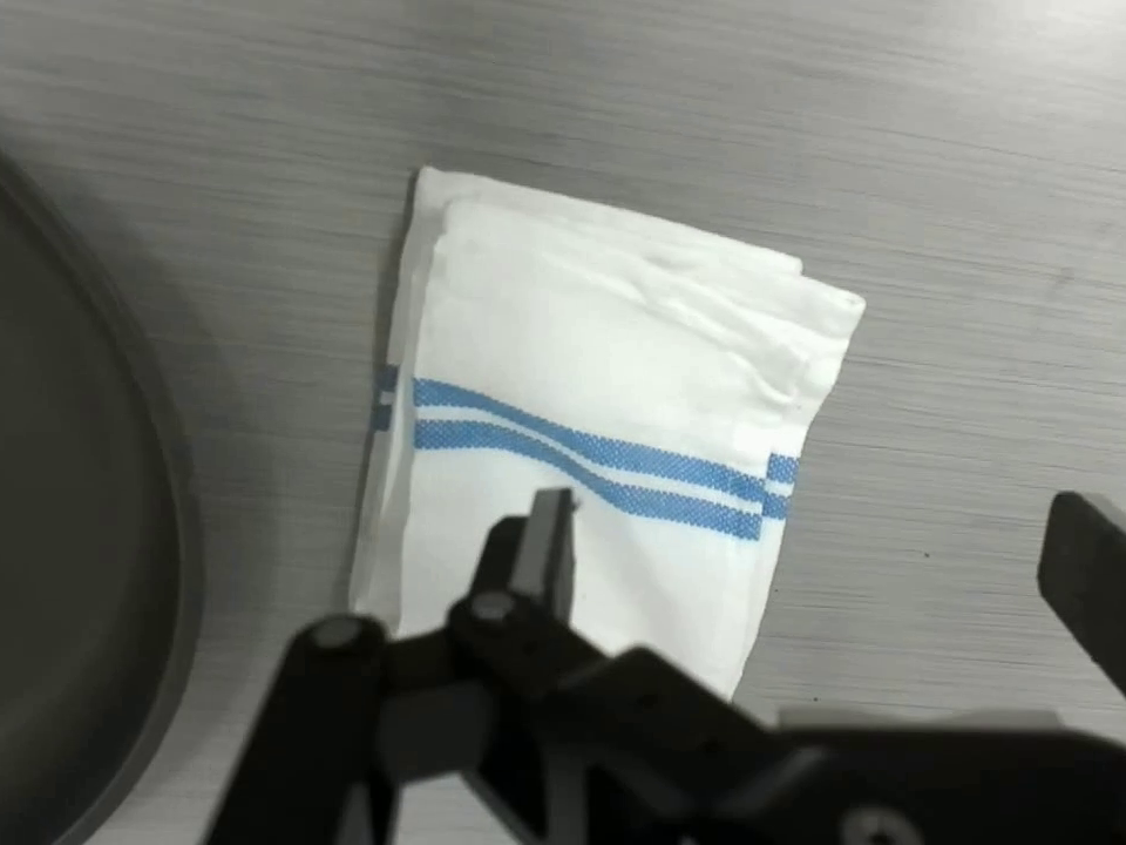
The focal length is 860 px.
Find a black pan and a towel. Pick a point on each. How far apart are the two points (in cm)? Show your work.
Black pan: pixel (46, 549), depth ≈ 30.2 cm
Towel: pixel (619, 342), depth ≈ 28.3 cm
Offset in the image plane ≈ 21.4 cm
Depth offset = 30.2 - 28.3 = 1.9 cm
Total distance = sqrt(offset in the image plane^2 + depth offset^2) = sqrt(21.4^2 + 1.9^2) = 21.5 cm
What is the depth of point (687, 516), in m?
0.30
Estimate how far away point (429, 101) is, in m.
0.27
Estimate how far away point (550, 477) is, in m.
0.29
